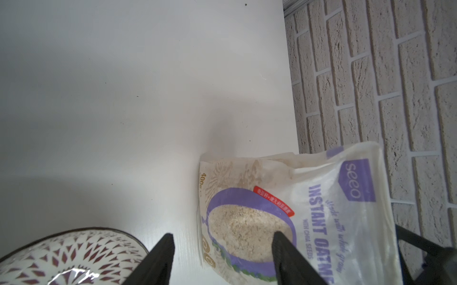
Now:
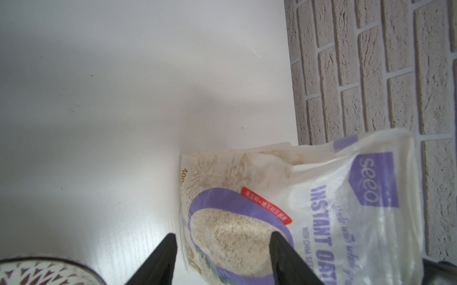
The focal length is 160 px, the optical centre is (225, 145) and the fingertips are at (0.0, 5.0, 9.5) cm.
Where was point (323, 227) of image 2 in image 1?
[319, 219]
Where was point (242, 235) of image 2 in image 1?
[253, 226]
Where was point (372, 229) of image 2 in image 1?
[358, 220]
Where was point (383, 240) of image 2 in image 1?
[366, 228]
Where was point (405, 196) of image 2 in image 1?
[379, 192]
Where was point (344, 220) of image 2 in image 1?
[335, 213]
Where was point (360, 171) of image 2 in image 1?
[346, 173]
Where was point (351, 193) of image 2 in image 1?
[340, 191]
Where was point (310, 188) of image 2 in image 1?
[308, 186]
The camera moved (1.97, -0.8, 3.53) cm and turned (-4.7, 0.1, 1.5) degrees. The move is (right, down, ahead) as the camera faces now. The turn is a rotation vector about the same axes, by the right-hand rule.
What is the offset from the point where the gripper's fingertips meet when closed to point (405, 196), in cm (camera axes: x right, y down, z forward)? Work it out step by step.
Match in image 1: (379, 192)
Lens distortion: small
Corrected for the turn = (379, 192) rotated by (4.7, -0.1, -1.5) degrees = (376, 174)
Disparity in x = 376 - 405 = -29 px
Pixels from centre = 376 - 225 = 151 px
Depth = (focal length * move right - pixels from centre * move ahead) / disparity = (160 * 1.97 - 151 * 3.53) / (-29) = (315.2 - 533.03) / (-29) = -217.83 / (-29) = 7.5 cm
Right of the camera ~ 8.5 cm
Down from the camera ~ 2.2 cm
Offset = (right, down, depth) - fingertips = (8.5, 2.2, 7.5) - (0.0, 5.0, 9.5) = (8.5, -2.8, -2.0) cm
If I closed now, would that point be between the fingertips? no
